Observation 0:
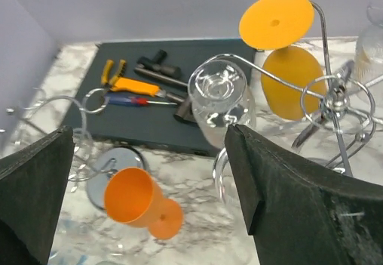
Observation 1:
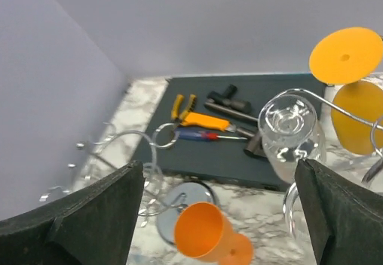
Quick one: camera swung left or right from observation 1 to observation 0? Right.
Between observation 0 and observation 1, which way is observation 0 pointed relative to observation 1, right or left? Right.
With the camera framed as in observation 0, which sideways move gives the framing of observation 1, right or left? Left.
